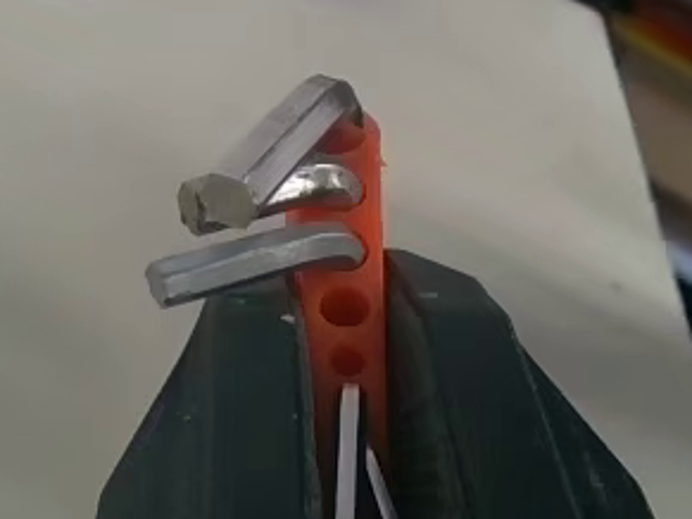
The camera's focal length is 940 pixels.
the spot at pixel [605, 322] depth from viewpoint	14 inches
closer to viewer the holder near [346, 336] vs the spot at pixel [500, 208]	the holder near [346, 336]
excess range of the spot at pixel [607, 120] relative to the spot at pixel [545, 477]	18 inches
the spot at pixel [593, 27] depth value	27 inches
